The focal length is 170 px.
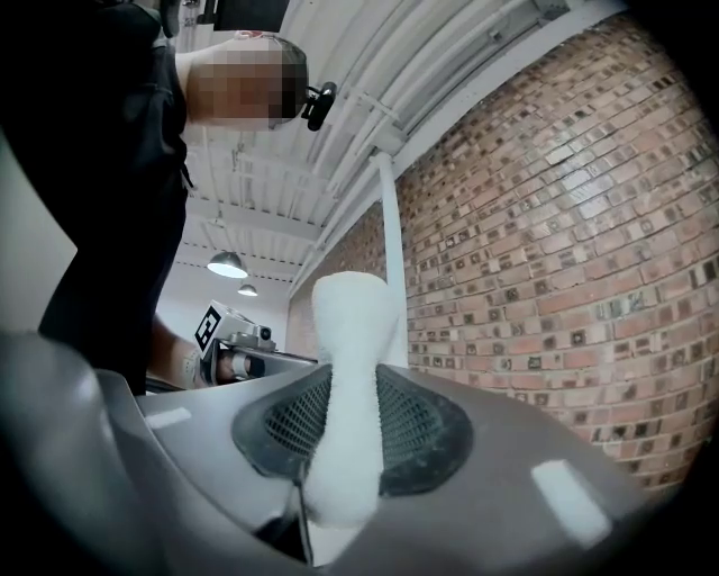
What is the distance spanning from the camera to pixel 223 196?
177.1 cm

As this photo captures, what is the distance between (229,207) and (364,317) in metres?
2.756

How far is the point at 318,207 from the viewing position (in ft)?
7.194

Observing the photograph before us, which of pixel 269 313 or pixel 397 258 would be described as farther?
pixel 269 313

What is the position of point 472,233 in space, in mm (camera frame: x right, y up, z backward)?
(490, 215, -642)

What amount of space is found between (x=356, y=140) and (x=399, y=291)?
114.7 cm

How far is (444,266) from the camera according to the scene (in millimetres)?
756

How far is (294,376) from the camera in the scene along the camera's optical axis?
0.270 ft

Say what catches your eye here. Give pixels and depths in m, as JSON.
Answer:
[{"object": "cloth", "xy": [348, 370], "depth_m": 0.101}]

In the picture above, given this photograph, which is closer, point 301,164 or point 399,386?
point 399,386

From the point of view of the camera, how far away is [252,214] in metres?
2.046

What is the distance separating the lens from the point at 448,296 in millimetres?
714

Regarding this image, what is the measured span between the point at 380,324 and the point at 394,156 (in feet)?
5.025

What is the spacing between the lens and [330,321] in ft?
0.370

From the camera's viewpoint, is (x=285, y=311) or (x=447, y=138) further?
(x=285, y=311)

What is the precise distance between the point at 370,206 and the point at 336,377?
157.9 cm

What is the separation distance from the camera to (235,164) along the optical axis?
1.148 m

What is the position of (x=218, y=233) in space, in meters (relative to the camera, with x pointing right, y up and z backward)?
(-2.539, 0.889, -2.455)
